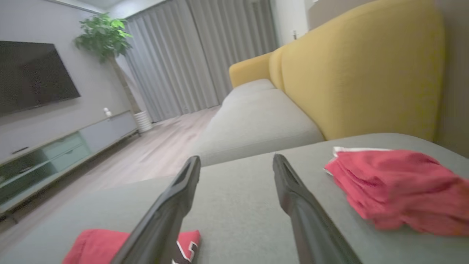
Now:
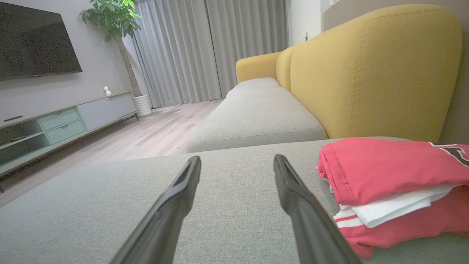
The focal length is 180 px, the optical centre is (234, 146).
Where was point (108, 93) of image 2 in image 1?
[108, 113]
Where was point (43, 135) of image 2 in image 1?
[49, 163]
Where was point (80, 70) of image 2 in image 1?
[78, 95]
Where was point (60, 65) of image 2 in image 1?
[59, 93]
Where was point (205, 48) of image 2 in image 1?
[197, 57]
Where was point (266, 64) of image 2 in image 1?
[258, 66]
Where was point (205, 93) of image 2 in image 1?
[202, 101]
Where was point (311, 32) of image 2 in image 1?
[298, 31]
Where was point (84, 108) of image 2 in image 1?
[86, 132]
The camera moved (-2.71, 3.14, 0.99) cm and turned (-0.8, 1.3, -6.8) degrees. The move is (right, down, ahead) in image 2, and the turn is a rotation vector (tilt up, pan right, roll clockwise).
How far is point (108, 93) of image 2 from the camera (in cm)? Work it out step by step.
Match in image 1: (108, 113)
Lens distortion: small
With the camera's turn undone = (108, 113) rotated by (0.8, -1.3, 6.8) degrees = (106, 95)
Disparity in x = 106 - 108 = -2 px, too small to triangulate
Depth by eye ≈ 292.0 cm
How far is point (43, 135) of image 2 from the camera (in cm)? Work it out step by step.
Match in image 1: (49, 163)
Lens distortion: too large to triangulate
Depth by eye ≈ 172.9 cm
